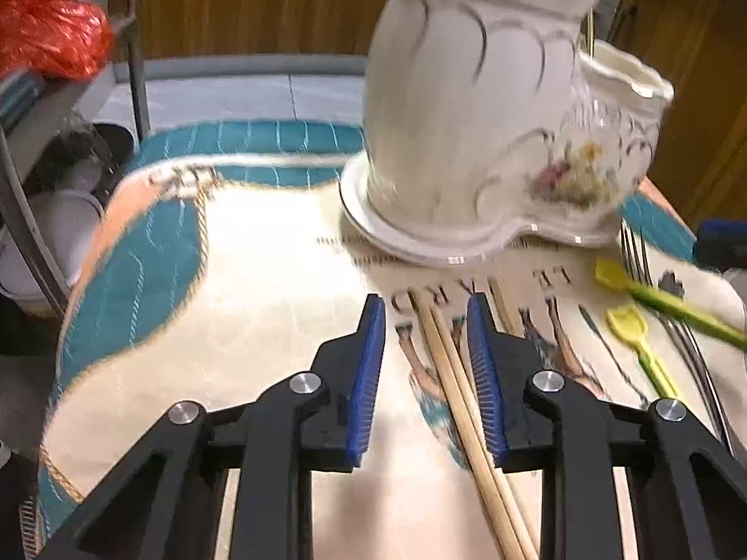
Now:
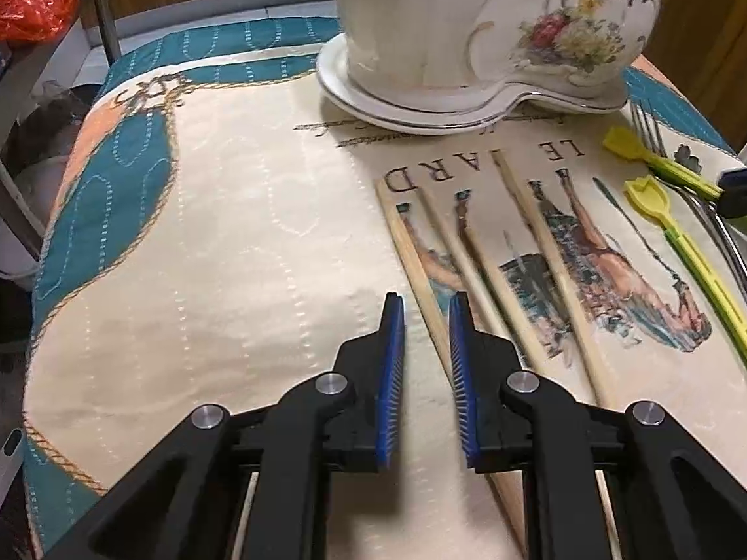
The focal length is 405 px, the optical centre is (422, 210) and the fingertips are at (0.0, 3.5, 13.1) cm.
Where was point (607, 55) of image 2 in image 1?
[602, 196]
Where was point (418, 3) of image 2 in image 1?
[437, 156]
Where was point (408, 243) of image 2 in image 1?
[406, 359]
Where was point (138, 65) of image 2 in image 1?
[173, 147]
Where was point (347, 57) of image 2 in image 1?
[368, 178]
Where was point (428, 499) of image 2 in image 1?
out of view
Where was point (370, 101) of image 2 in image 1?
[385, 228]
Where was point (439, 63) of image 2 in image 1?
[450, 205]
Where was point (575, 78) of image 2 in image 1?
[571, 215]
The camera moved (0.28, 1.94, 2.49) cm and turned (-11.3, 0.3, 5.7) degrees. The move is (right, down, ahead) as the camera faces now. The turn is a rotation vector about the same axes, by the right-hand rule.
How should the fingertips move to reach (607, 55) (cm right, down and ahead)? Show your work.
Match in image 1: (602, 196)
Lens distortion: too large to triangulate
Depth ≈ 17.5 cm
Right of the camera ≈ 9.1 cm
Down from the camera ≈ -7.7 cm
Offset = (right, down, depth) - fingertips = (9.1, -7.7, 17.5) - (0.0, 3.5, 13.1) = (9.1, -11.2, 4.4) cm
Would the fingertips close on that exact spot? no
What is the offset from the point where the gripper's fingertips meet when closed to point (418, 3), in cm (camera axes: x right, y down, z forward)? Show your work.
Match in image 1: (437, 156)
Lens distortion: too large to triangulate
Depth ≈ 12.8 cm
Right of the camera ≈ -0.2 cm
Down from the camera ≈ -7.2 cm
Offset = (right, down, depth) - fingertips = (-0.2, -7.2, 12.8) - (0.0, 3.5, 13.1) = (-0.2, -10.7, -0.3) cm
Would the fingertips close on that exact spot? no
